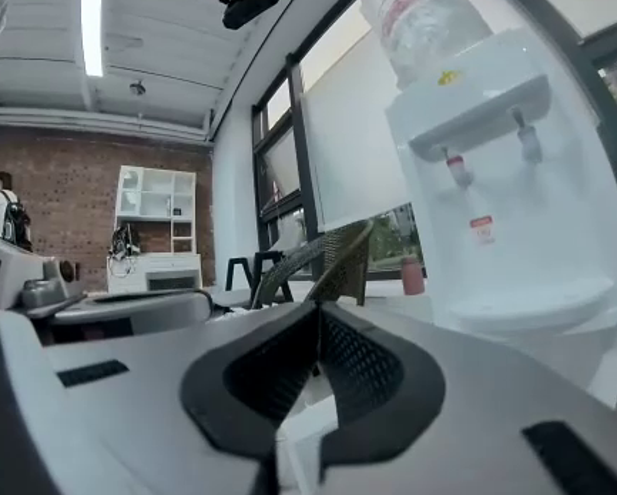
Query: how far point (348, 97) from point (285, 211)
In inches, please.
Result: Around 43.3 inches, point to point.
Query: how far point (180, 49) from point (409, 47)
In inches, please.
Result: Around 104.8 inches, point to point.
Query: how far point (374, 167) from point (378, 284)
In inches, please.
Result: Around 26.1 inches, point to point.
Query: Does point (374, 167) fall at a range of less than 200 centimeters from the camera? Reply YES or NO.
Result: YES
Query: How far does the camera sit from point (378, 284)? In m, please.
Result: Close to 1.050 meters.
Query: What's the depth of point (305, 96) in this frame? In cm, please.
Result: Roughly 161.5 centimeters from the viewpoint.
